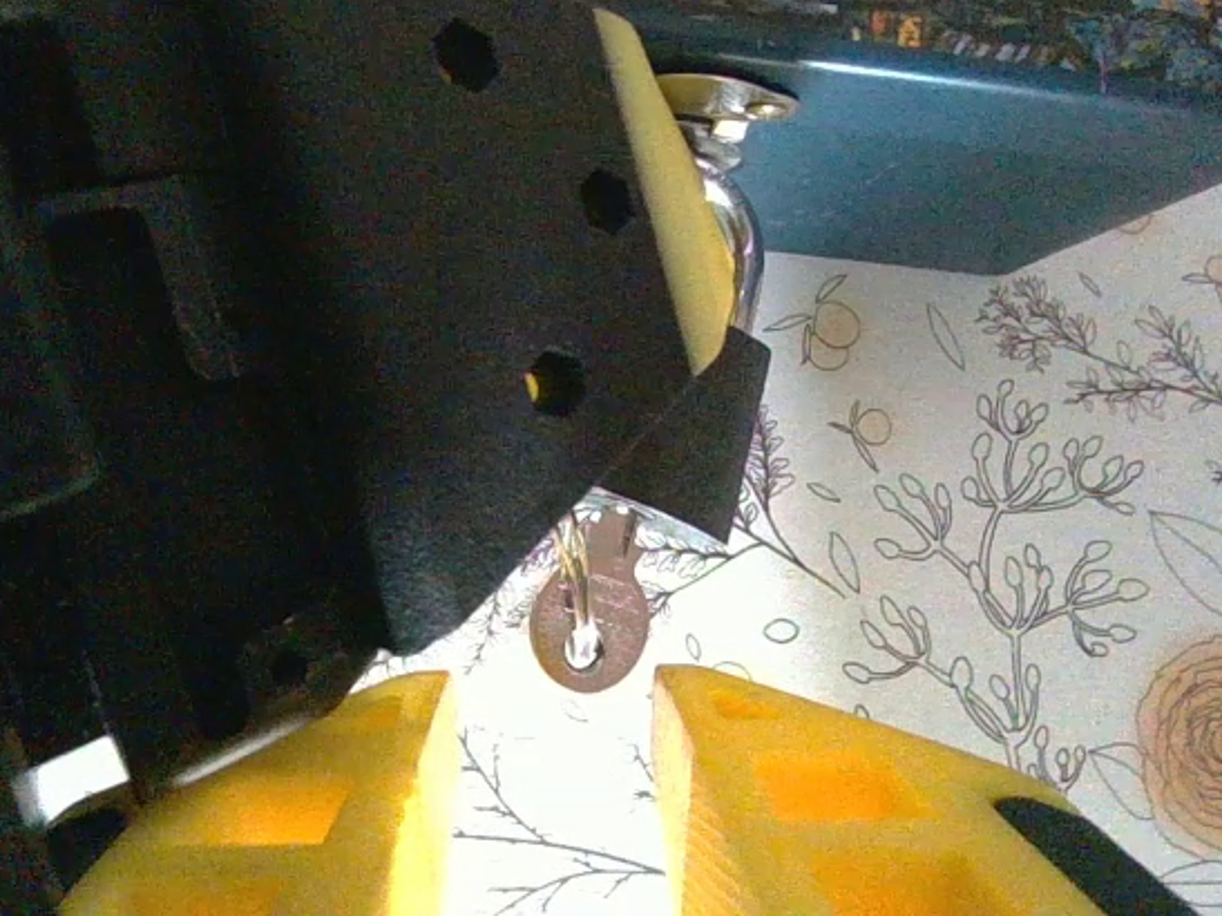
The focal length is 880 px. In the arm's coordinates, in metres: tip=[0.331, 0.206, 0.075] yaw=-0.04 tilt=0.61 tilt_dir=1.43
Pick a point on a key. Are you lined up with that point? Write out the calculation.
Key: pixel (590, 624)
Spot straight below the gripper: (527, 641)
Error right in the image ≈ 0.011 m
Error up in the image ≈ 0.003 m
Image right, in the arm's axes = (cos(yaw), sin(yaw)) = (cos(-0.04), sin(-0.04)) = (0.999, -0.040)
Image up, in the arm's axes = (-sin(yaw), cos(yaw)) = (0.040, 0.999)
Move = error right * image right + error up * image up = 0.011 * (0.999, -0.040) + 0.003 * (0.040, 0.999) = (0.011, 0.003) m
Goal = tip + move = (0.331, 0.206) + (0.011, 0.003) = (0.342, 0.209) m
Length of the move = sqrt(0.011^2 + 0.003^2) = 0.011 m
Lined up (within 0.02 m)? 0.011 < 0.02, so yes
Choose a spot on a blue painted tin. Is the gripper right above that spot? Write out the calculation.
Blue painted tin: pixel (941, 157)
Spot straight below the gripper: (527, 641)
Error right in the image ≈ 0.051 m
Error up in the image ≈ 0.067 m
Image right, in the arm's axes = (cos(yaw), sin(yaw)) = (cos(-0.04), sin(-0.04)) = (0.999, -0.040)
Image up, in the arm's axes = (-sin(yaw), cos(yaw)) = (0.040, 0.999)
Move = error right * image right + error up * image up = 0.051 * (0.999, -0.040) + 0.067 * (0.040, 0.999) = (0.054, 0.065) m
Goal = tip + move = (0.331, 0.206) + (0.054, 0.065) = (0.385, 0.271) m
Length of the move = sqrt(0.054^2 + 0.065^2) = 0.085 m
Lined up (within 0.02 m)? 0.085 >= 0.02, so no
